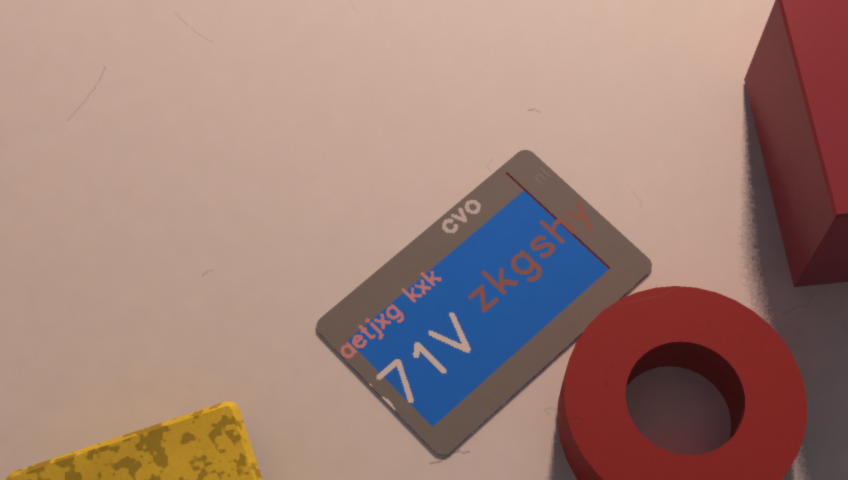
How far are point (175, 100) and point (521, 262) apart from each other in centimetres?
11.8

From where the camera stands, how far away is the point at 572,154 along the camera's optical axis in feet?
1.499

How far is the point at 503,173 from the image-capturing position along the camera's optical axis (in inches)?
17.83

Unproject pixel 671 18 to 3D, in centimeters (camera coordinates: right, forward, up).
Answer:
(7.8, 47.9, 7.0)

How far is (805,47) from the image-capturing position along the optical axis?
42.0 centimetres

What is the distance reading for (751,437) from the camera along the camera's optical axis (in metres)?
0.400

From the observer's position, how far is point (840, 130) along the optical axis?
40.8 cm

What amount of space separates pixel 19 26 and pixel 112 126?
0.048 m

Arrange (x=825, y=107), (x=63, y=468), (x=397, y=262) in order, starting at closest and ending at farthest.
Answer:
(x=63, y=468), (x=825, y=107), (x=397, y=262)

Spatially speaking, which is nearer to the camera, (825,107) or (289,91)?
(825,107)

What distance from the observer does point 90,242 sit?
0.442m

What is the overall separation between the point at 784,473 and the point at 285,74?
0.627 ft

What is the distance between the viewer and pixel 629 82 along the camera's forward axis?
1.536 feet

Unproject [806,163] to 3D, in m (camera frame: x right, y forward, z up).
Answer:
(0.105, 0.416, 0.021)

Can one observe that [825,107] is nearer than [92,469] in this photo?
No

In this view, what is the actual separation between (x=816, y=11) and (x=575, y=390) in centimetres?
12.7

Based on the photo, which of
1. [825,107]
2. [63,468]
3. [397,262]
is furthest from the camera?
[397,262]

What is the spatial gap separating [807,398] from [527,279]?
0.085 m

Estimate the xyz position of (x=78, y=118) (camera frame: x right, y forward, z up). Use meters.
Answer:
(-0.105, 0.460, 0.037)

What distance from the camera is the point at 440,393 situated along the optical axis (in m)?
0.423

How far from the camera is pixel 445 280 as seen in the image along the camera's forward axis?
437mm

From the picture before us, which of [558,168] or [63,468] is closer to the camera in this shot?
[63,468]

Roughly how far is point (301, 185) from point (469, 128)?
5.4 cm
